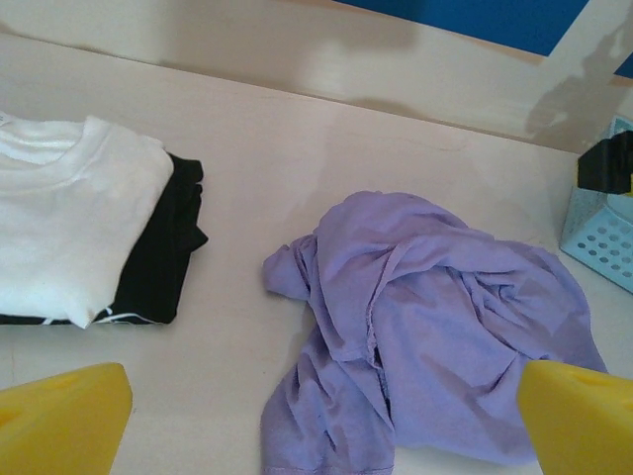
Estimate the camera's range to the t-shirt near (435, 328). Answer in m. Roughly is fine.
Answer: 0.29 meters from the camera.
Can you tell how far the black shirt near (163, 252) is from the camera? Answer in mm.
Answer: It's 294 millimeters away.
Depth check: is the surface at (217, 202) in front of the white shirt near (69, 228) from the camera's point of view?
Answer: No.
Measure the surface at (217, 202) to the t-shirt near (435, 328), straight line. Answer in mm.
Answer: Roughly 240 millimeters.
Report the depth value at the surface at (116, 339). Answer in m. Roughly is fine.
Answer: The camera is 0.29 meters from the surface at (116, 339).
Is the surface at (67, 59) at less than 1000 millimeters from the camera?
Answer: Yes.
